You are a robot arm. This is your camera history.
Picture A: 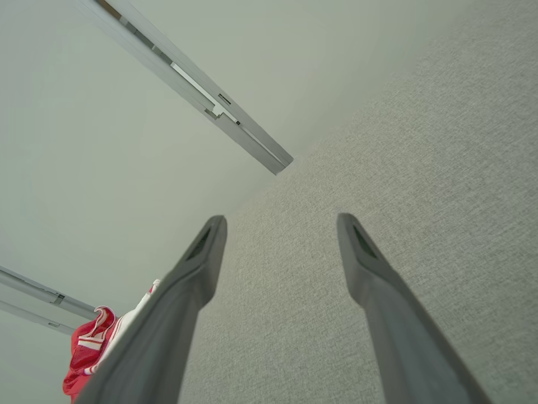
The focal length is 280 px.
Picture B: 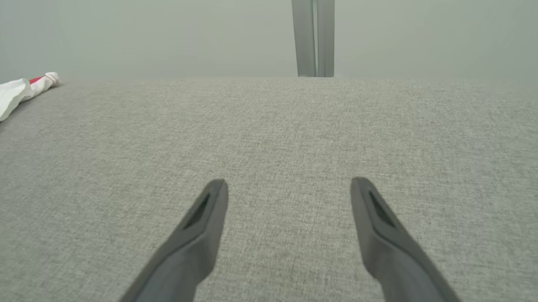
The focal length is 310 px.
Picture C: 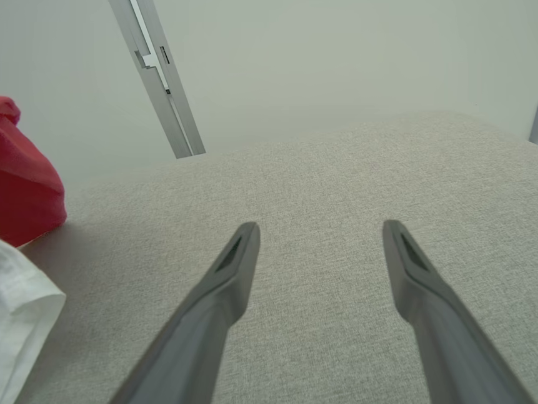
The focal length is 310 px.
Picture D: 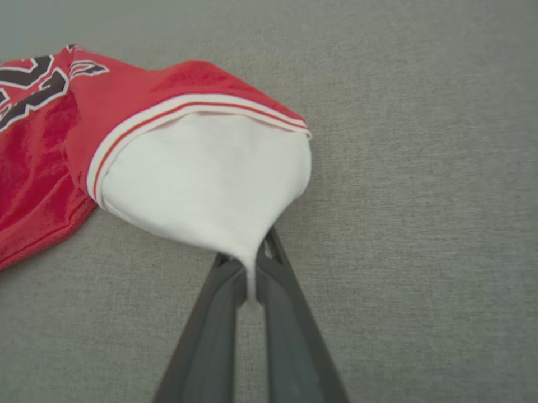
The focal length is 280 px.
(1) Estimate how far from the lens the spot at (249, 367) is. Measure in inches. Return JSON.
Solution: {"value_in": 5.9}
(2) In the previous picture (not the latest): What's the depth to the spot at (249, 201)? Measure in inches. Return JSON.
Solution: {"value_in": 13.0}
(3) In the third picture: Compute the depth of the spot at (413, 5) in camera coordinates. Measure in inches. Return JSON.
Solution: {"value_in": 25.7}
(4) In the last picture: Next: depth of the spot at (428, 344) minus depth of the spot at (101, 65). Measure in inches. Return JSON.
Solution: {"value_in": -1.7}
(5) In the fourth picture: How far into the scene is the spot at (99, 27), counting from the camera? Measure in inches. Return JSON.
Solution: {"value_in": 13.0}
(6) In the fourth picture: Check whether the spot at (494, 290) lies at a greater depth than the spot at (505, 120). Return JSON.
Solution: {"value": false}
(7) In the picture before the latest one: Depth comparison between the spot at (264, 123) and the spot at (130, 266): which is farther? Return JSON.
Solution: {"value": "spot at (264, 123)"}
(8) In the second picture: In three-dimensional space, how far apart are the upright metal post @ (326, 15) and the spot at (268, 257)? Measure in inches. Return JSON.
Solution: {"value_in": 20.7}
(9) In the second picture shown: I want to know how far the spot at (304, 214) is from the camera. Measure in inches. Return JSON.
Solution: {"value_in": 6.3}
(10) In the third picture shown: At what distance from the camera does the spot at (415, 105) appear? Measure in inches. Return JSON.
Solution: {"value_in": 30.3}
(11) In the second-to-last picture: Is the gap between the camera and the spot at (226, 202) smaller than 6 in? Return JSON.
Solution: {"value": false}
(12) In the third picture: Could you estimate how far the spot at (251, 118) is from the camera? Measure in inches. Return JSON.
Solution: {"value_in": 30.4}
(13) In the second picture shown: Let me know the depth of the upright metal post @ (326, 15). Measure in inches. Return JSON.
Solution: {"value_in": 22.1}
